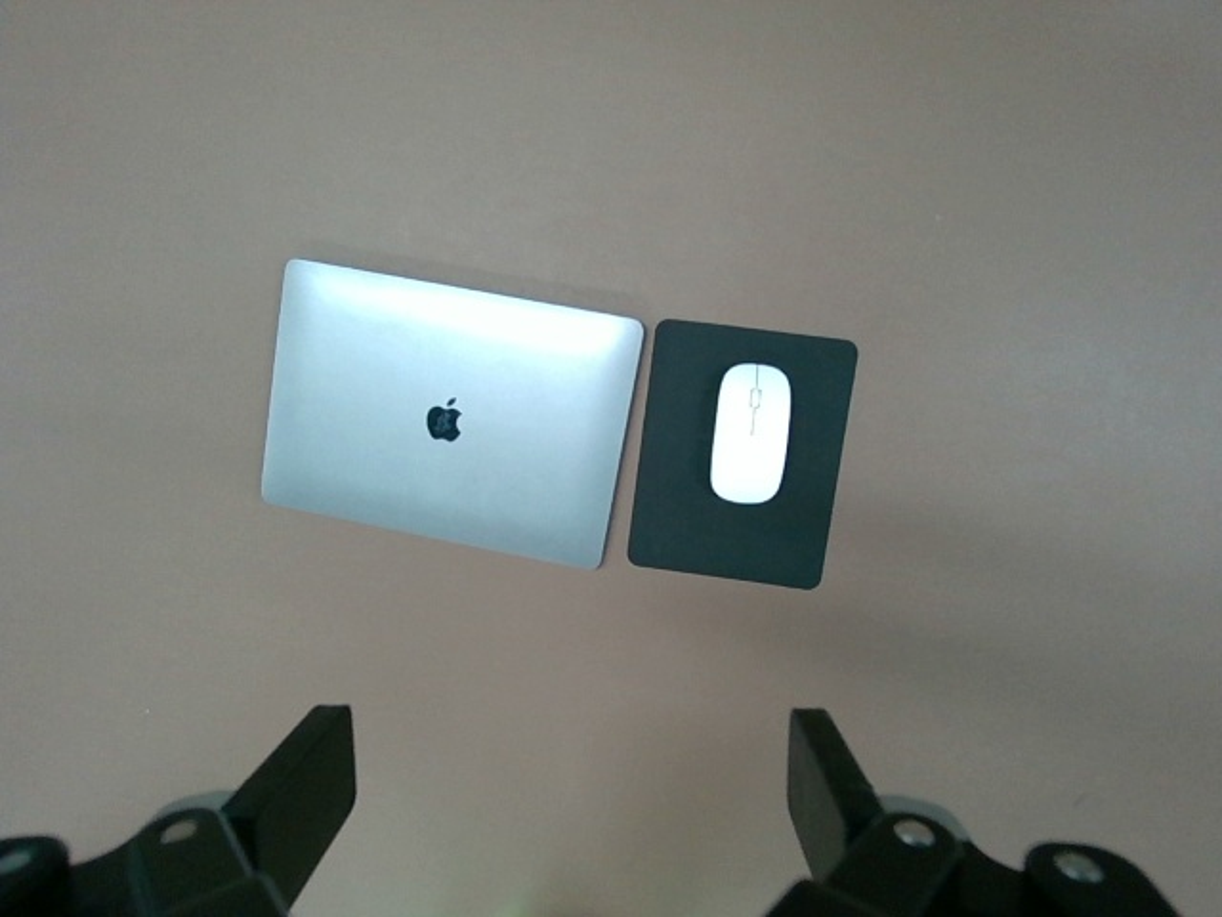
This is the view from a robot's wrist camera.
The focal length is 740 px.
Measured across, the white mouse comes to 0.06 m.
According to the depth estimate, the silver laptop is 0.62 m from the camera.
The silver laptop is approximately 0.21 m in width.
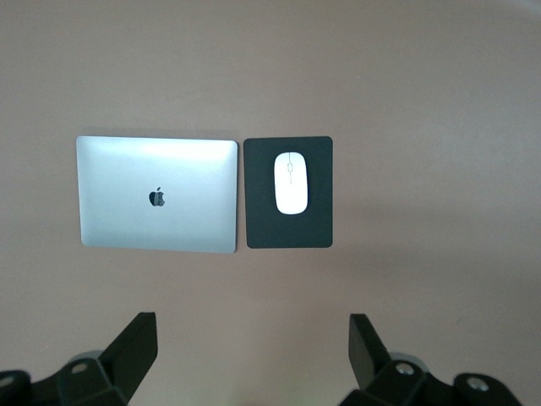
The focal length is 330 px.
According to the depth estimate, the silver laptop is 0.62 m from the camera.
